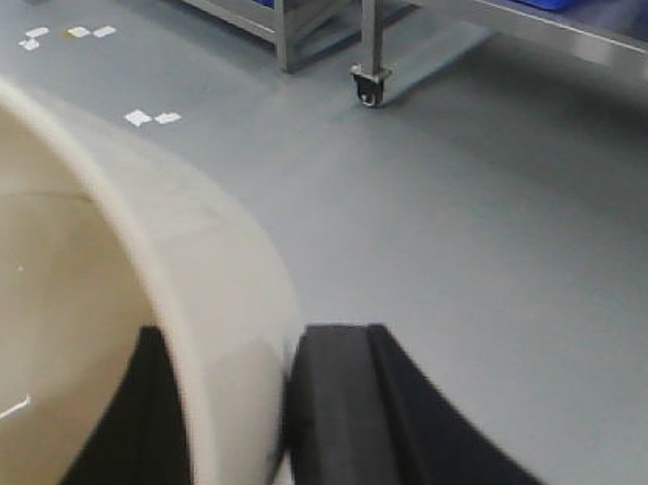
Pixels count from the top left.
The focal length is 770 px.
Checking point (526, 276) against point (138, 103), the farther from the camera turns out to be point (138, 103).
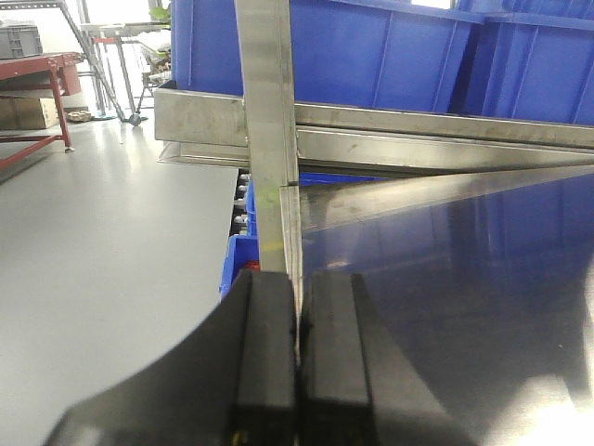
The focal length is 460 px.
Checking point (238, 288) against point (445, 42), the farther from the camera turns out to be point (445, 42).
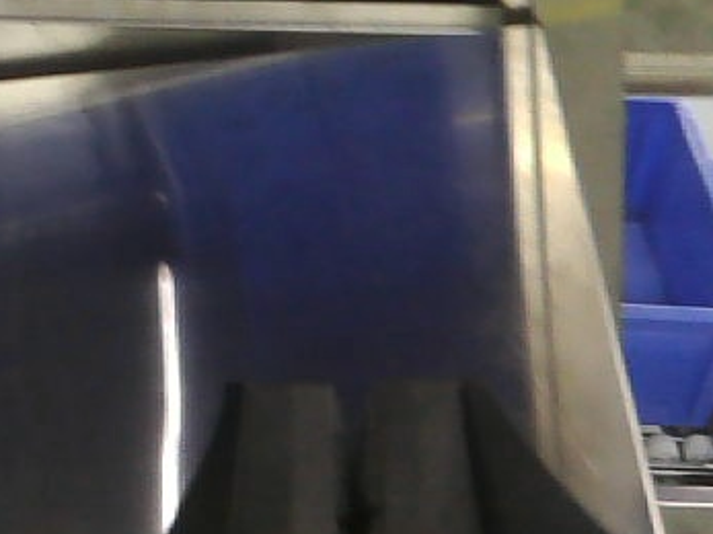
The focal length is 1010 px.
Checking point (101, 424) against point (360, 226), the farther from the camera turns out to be point (360, 226).
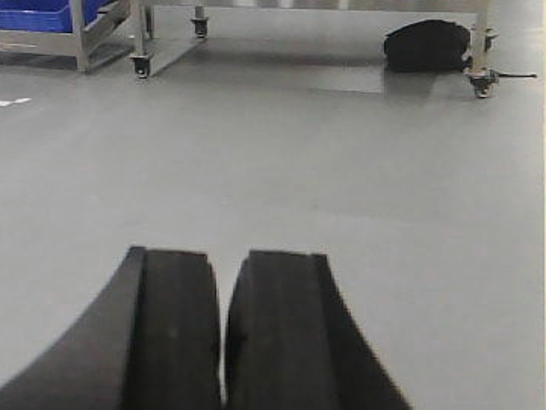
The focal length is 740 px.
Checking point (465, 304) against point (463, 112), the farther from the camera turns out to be point (463, 112).
